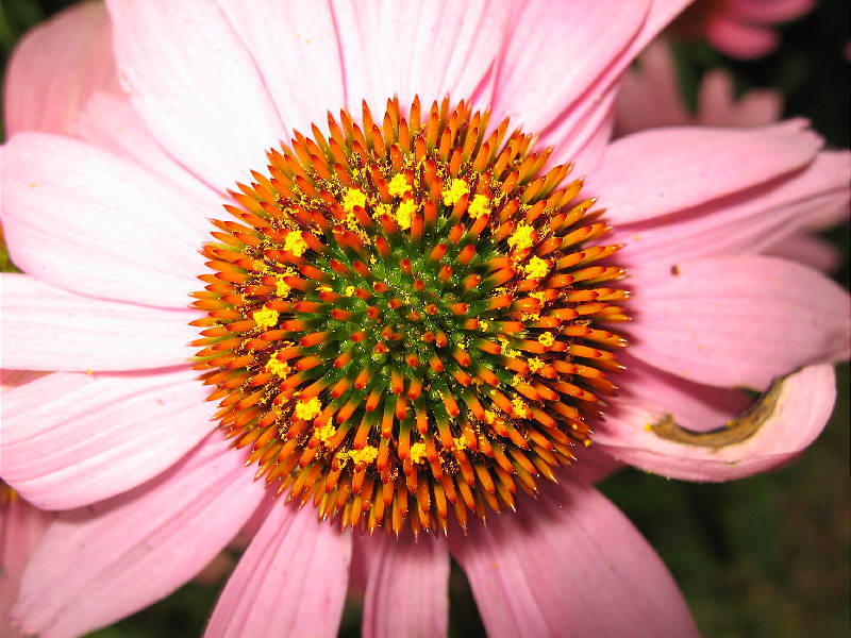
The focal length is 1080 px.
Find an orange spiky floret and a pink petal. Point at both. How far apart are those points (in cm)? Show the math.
Orange spiky floret: pixel (407, 318), depth ≈ 8.8 cm
Pink petal: pixel (721, 450), depth ≈ 9.1 cm
Gap across the image ≈ 2.9 cm
Depth gap = 9.1 - 8.8 = 0.3 cm
Straight-line distance = √(gap across the image² + depth gap²) = √(2.9² + 0.3²) = 2.9 cm
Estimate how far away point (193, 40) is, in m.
0.097
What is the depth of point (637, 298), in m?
0.099
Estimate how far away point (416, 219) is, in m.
0.088
